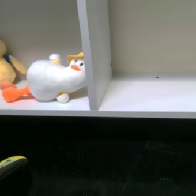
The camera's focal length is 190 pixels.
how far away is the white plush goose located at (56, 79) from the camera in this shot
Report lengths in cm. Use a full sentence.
Looking through the camera, the white plush goose located at (56, 79) is about 32.7 centimeters away.

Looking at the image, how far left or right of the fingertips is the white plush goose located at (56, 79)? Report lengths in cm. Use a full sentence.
For the fingers to line up with the white plush goose located at (56, 79), the hand should shift 11.7 centimeters to the left.

